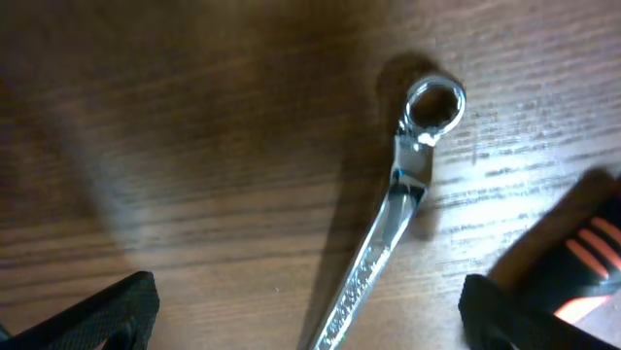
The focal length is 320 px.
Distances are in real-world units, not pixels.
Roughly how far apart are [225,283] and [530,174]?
11.2cm

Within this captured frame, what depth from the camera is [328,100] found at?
0.088 metres

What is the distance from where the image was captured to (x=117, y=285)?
0.080 meters

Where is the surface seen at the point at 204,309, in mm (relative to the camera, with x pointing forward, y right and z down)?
(130, -44, 56)

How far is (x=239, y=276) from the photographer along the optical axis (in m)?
0.120

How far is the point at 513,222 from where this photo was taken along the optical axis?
104 mm

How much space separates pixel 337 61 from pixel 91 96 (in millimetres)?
71

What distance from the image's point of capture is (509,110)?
0.286 feet

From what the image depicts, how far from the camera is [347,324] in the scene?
12.2cm

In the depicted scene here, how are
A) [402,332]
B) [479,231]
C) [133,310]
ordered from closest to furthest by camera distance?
[133,310]
[479,231]
[402,332]

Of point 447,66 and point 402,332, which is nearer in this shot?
point 447,66

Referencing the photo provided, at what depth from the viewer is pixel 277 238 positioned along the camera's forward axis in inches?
4.37

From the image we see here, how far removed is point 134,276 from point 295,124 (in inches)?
2.42

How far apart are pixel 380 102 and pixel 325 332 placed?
9.2cm

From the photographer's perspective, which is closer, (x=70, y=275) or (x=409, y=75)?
(x=409, y=75)

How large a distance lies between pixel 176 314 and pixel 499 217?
0.130 m

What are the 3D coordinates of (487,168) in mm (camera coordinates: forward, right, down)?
(96, 54, -2)

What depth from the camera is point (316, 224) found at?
0.108 meters

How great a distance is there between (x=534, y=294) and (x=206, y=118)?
0.122 meters

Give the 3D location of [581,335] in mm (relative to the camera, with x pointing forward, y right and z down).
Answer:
(61, 52, 31)

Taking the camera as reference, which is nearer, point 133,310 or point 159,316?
point 133,310

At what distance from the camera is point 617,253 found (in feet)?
0.299

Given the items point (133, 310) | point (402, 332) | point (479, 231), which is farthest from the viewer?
point (402, 332)
